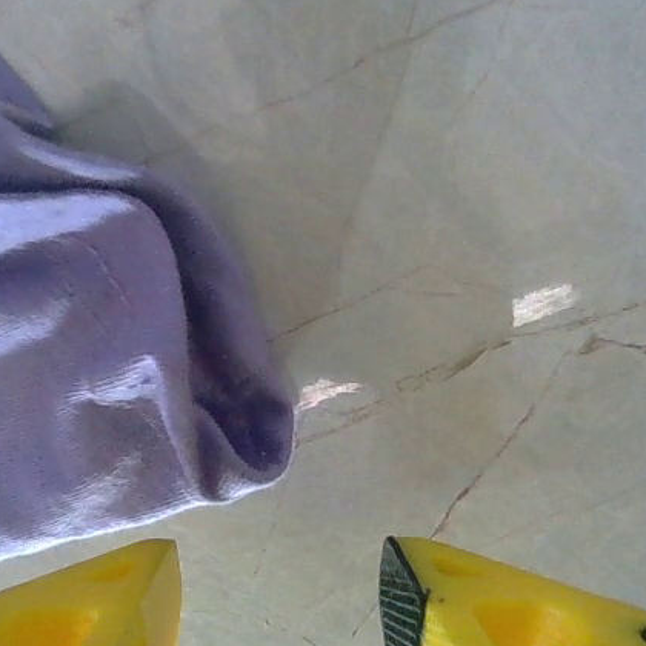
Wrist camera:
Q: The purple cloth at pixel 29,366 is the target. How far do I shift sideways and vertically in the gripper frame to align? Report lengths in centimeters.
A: left 3.9, then up 2.7
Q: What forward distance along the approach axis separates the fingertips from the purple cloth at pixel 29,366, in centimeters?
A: 1.5
